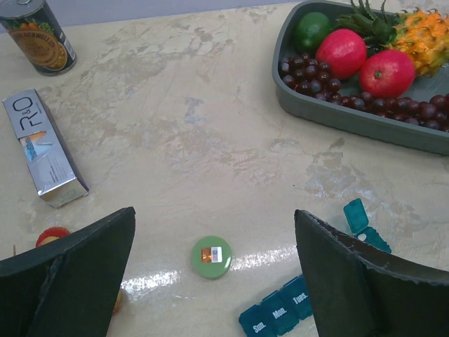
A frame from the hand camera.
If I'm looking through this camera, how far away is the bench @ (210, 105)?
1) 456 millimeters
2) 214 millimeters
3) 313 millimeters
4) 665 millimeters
1
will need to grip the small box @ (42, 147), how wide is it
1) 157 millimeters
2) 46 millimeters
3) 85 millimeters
2
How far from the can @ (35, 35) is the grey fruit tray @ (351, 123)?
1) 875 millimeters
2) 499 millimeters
2
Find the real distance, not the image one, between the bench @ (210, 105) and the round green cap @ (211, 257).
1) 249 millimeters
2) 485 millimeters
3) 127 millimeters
1
